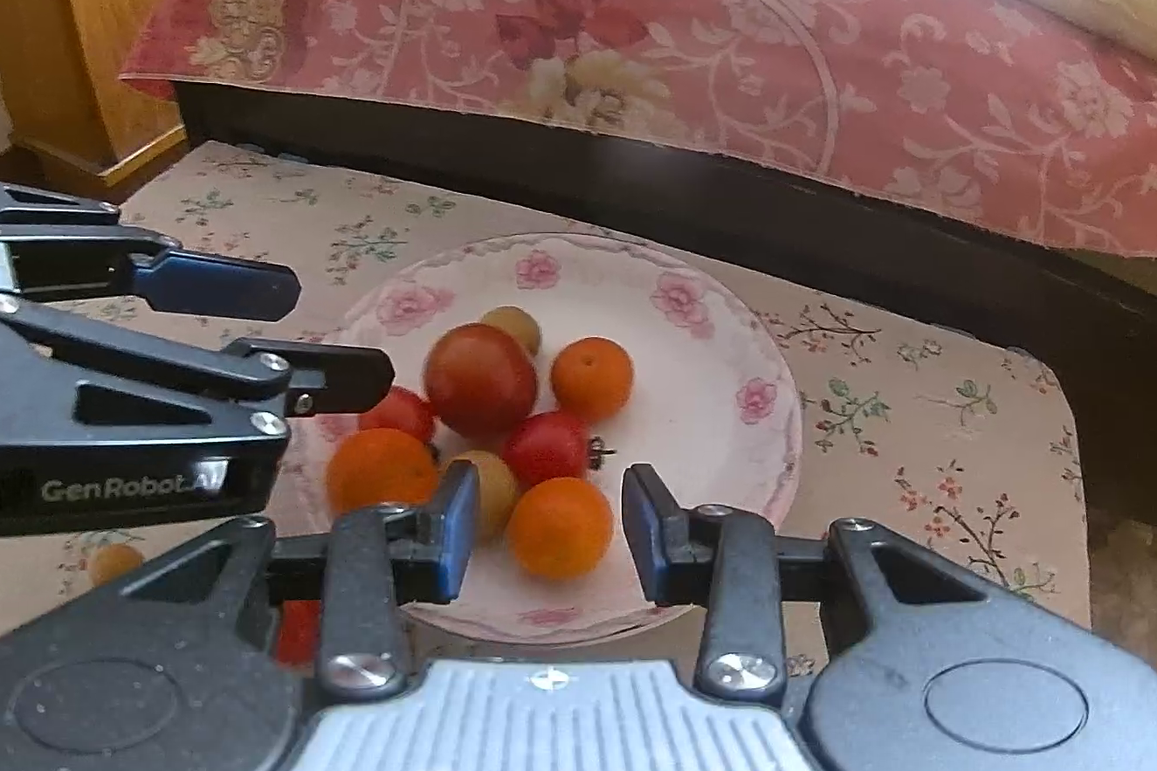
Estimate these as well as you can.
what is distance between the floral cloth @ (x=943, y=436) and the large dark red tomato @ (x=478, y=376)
About 19.7 cm

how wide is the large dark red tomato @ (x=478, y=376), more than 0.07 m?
No

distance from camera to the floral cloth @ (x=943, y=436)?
About 24.1 cm

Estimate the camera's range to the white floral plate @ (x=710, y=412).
About 24.7 cm

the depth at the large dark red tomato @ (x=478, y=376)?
About 22.6 cm

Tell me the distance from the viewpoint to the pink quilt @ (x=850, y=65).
About 25.6 cm

